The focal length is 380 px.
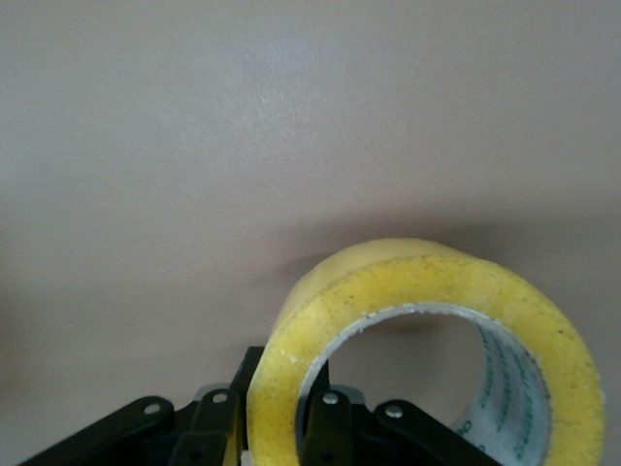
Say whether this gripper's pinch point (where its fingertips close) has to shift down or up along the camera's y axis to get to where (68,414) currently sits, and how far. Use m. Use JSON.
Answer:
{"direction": "down", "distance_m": 0.054}

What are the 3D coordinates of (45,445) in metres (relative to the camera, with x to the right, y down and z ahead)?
(-0.173, 0.136, 0.241)

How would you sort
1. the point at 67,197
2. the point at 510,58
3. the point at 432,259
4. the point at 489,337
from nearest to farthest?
the point at 432,259 < the point at 489,337 < the point at 510,58 < the point at 67,197

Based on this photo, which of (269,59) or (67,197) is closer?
(269,59)

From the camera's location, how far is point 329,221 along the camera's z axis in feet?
0.65

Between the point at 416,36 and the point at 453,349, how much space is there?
0.16m

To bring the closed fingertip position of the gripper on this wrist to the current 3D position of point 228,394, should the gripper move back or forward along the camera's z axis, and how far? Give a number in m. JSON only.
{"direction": "back", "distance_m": 0.045}

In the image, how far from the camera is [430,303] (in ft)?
0.37

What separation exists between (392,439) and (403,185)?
12.1cm

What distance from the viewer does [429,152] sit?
186mm

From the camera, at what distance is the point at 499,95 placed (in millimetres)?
177

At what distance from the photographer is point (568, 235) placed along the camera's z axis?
184 mm

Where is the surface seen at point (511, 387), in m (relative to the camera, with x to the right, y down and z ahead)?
(0.075, 0.058, 0.140)

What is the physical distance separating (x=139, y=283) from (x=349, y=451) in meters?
0.17

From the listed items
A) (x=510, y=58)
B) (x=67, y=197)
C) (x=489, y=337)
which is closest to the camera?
(x=489, y=337)

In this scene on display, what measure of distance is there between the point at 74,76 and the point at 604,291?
0.974 ft

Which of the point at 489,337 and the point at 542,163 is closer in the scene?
the point at 489,337

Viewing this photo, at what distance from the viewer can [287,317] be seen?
119mm

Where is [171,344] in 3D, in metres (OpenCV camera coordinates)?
(-0.083, 0.064, 0.218)

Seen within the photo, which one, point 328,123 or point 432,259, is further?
point 328,123

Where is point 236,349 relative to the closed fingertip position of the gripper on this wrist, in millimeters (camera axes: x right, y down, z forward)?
(-33, 6, 51)

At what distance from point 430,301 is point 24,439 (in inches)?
11.04

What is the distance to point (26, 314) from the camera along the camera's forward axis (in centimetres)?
22.6

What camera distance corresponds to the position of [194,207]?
0.20 m

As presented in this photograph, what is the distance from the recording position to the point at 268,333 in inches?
8.29

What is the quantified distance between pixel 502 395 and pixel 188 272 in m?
0.16

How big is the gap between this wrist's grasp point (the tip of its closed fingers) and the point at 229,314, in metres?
0.06
